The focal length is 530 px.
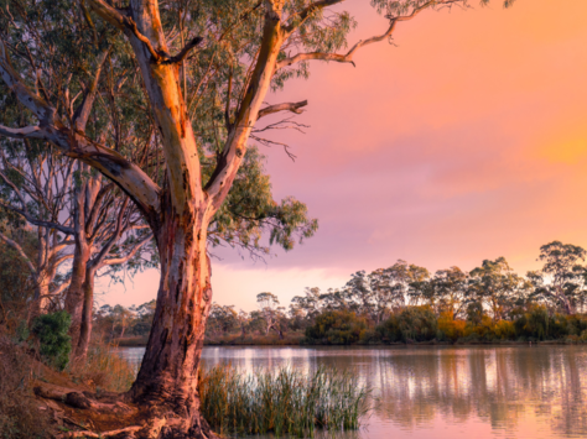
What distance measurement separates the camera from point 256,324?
61738 millimetres

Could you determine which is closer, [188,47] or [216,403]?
[188,47]

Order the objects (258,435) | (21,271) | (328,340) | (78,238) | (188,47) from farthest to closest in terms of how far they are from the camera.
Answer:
(328,340)
(21,271)
(78,238)
(258,435)
(188,47)

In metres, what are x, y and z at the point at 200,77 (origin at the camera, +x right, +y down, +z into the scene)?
(-1.52, -2.31, 8.63)

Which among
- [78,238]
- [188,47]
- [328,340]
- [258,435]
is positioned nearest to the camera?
[188,47]

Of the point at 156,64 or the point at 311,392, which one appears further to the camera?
the point at 311,392

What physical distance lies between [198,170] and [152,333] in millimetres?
1878

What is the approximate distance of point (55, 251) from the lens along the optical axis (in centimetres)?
1403

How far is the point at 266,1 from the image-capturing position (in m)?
6.89

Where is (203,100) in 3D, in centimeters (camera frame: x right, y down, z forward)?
(-146, -193, 866)

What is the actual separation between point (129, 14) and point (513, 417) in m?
9.20

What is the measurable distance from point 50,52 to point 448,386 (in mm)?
12291

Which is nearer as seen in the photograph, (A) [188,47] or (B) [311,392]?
(A) [188,47]

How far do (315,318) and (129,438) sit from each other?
159 ft

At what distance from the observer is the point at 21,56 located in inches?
397

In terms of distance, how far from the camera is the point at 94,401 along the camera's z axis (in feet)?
17.1

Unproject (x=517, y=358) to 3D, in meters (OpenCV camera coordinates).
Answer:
(9.60, 5.96, 22.92)

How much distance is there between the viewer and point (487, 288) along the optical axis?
47.2 metres

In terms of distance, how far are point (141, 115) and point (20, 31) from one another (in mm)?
2951

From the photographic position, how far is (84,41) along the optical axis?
893cm

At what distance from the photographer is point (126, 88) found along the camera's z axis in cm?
977

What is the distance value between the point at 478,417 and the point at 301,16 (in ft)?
25.3

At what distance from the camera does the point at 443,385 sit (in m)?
14.6
